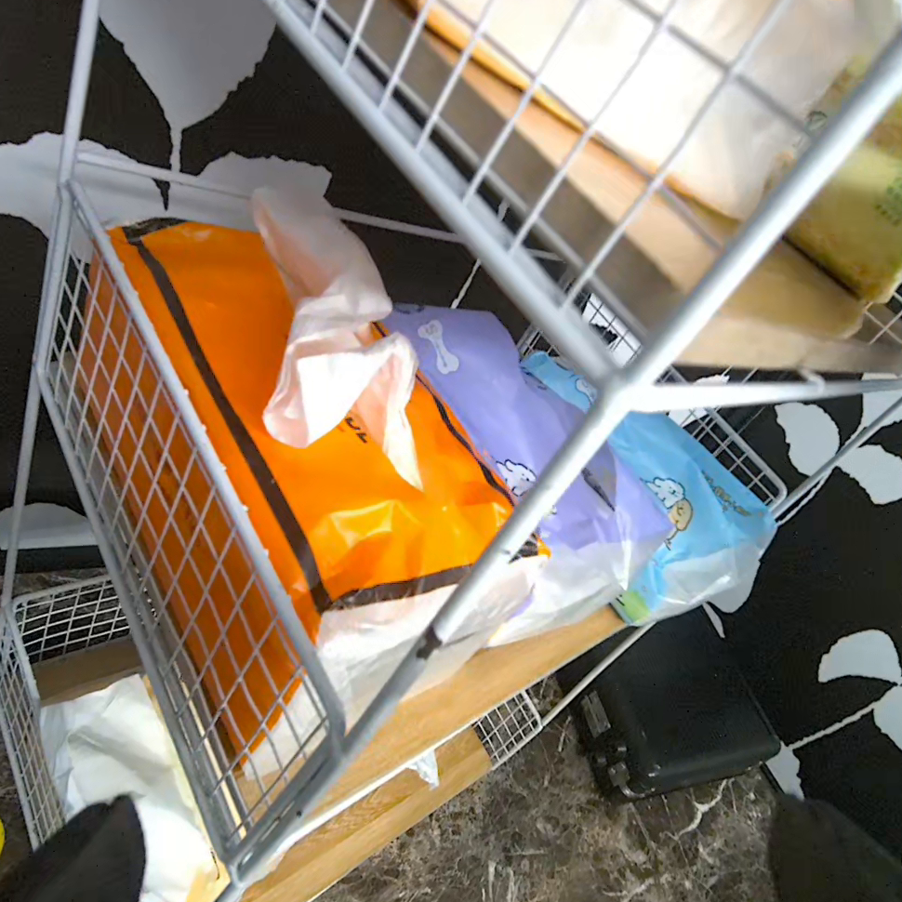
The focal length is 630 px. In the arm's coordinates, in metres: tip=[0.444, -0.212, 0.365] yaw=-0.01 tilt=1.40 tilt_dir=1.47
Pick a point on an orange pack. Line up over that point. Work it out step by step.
Orange pack: at (364, 537)
Where the gripper would land: below the image
Offset right in the image ≈ -0.019 m
Offset up in the image ≈ 0.072 m
Image right, in the arm's axes = (cos(yaw), sin(yaw)) = (cos(-0.01), sin(-0.01)) = (1.000, -0.010)
Image up, in the arm's axes = (-sin(yaw), cos(yaw)) = (0.010, 1.000)
Move = offset right × image right + offset up × image up = -0.019 × (1.000, -0.010) + 0.072 × (0.010, 1.000) = (-0.018, 0.072) m
Goal = tip + move = (0.444, -0.212) + (-0.018, 0.072) = (0.426, -0.140) m
Length of the move = √((-0.018)² + 0.072²) = 0.074 m
Lined up to begin with (within 0.02 m)? 0.074 ≥ 0.02, so no
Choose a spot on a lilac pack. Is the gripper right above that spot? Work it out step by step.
Lilac pack: at (605, 530)
Where the gripper would land: below the image
Offset right in the image ≈ 0.078 m
Offset up in the image ≈ 0.136 m
Image right, in the arm's axes = (cos(yaw), sin(yaw)) = (cos(-0.01), sin(-0.01)) = (1.000, -0.010)
Image up, in the arm's axes = (-sin(yaw), cos(yaw)) = (0.010, 1.000)
Move = offset right × image right + offset up × image up = 0.078 × (1.000, -0.010) + 0.136 × (0.010, 1.000) = (0.079, 0.135) m
Goal = tip + move = (0.444, -0.212) + (0.079, 0.135) = (0.523, -0.077) m
Length of the move = √(0.079² + 0.135²) = 0.156 m
Lined up (within 0.02 m)? 0.156 ≥ 0.02, so no
